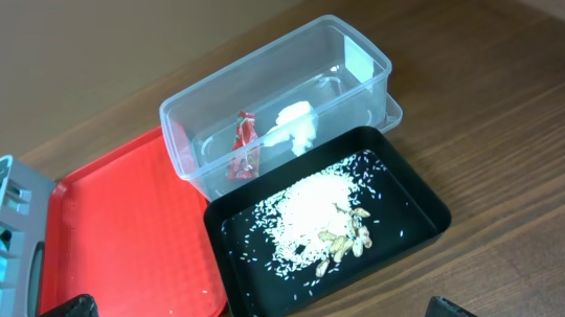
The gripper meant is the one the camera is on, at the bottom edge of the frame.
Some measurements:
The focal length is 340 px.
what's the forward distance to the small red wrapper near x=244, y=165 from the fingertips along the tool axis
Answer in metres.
0.357 m.

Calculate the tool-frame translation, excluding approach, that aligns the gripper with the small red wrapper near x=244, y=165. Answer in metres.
Left: 0.024 m, down: 0.093 m.

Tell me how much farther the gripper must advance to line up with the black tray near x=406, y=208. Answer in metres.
0.302 m.

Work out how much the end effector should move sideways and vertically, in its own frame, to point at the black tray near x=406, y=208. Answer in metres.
Right: 0.180 m, down: 0.129 m.

